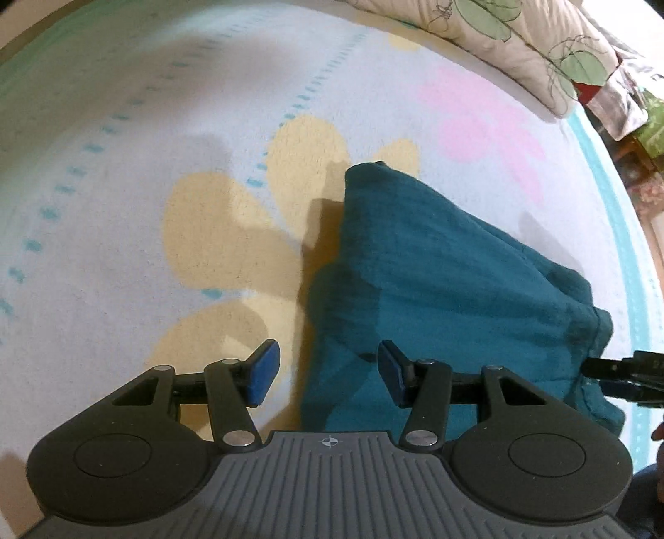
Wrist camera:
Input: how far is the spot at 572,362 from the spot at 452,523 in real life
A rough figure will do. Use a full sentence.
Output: Taking depth into account, the spot at 452,523 and the spot at 572,362 are 27 centimetres apart.
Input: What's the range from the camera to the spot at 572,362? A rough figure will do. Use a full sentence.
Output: The spot at 572,362 appears at a camera distance of 22 centimetres.
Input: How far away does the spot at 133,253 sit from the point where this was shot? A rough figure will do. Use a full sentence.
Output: From where the picture was taken, the spot at 133,253 is about 17 centimetres away.
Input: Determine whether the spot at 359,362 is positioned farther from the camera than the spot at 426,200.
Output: No.
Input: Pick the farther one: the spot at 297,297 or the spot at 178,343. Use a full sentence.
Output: Between the spot at 297,297 and the spot at 178,343, the one lying at greater depth is the spot at 297,297.
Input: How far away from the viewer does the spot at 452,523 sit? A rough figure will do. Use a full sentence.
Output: The distance from the camera to the spot at 452,523 comes out to 4 centimetres.
